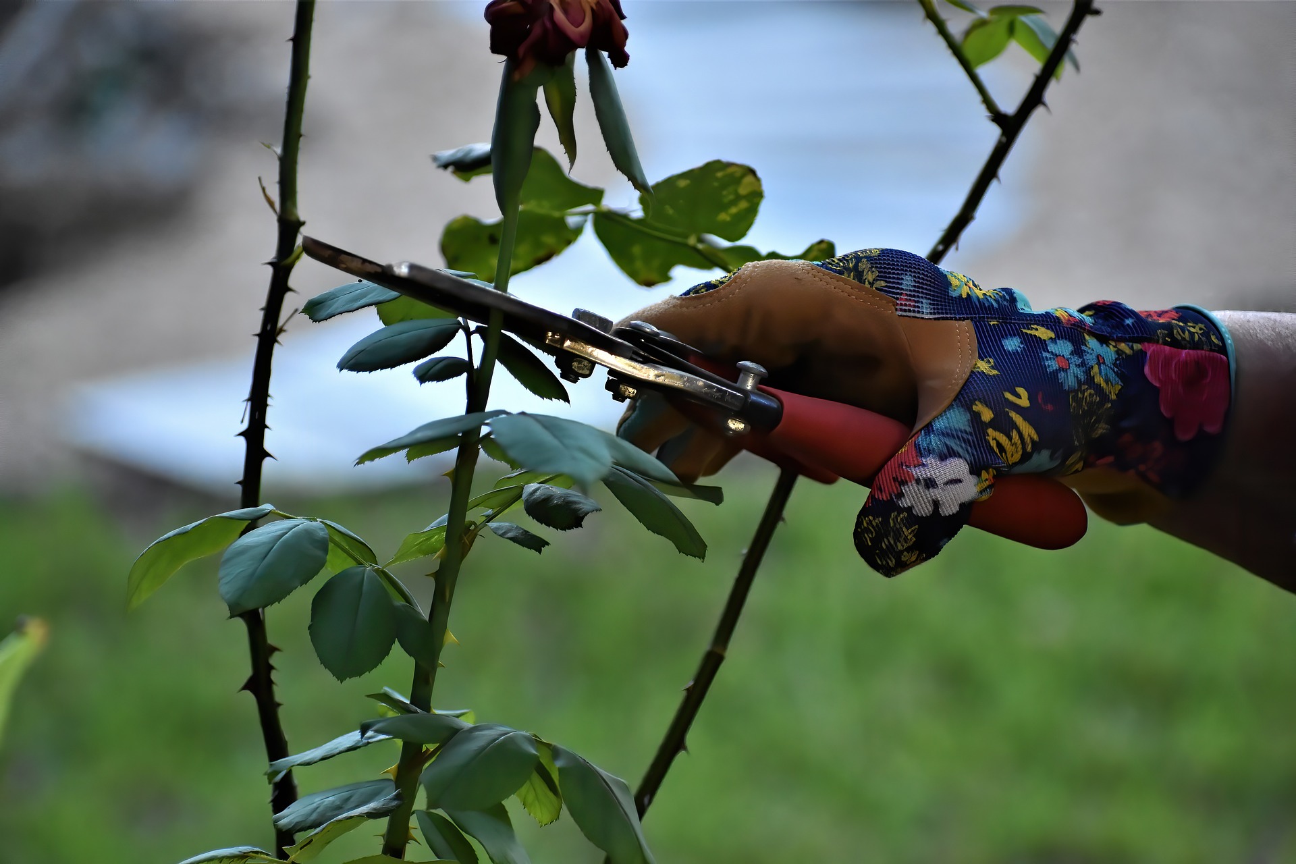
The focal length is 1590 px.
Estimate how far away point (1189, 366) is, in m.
0.426
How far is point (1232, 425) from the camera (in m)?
0.436
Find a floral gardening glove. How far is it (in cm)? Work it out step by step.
Pixel: (962, 389)
Edges: (635, 316), (1221, 425)
Size in pixels = √((1221 - 635)² + (425 - 316)²) = 596 px
Actual size ≈ 15.2 cm
Depth = focal length · actual size / size in pixels = 1590 · 15.2 / 596 = 40.6 cm
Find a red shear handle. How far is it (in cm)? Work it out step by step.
Pixel: (884, 437)
Edges: (762, 387), (1084, 530)
Size in pixels = √((1084 - 762)² + (530 - 387)²) = 352 px
Actual size ≈ 8.8 cm
Depth = focal length · actual size / size in pixels = 1590 · 8.8 / 352 = 39.8 cm
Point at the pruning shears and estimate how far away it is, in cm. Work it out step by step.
Pixel: (711, 393)
Edges: (302, 244), (1080, 528)
Size in pixels = √((1080 - 302)² + (528 - 244)²) = 828 px
Actual size ≈ 20.3 cm
Depth = focal length · actual size / size in pixels = 1590 · 20.3 / 828 = 39.0 cm
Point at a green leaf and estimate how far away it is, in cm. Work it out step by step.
Pixel: (684, 222)
Edges: (609, 254), (762, 190)
Size in pixels = √((762 - 609)² + (254 - 190)²) = 166 px
Actual size ≈ 4.9 cm
Depth = focal length · actual size / size in pixels = 1590 · 4.9 / 166 = 46.9 cm
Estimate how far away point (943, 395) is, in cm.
39.2
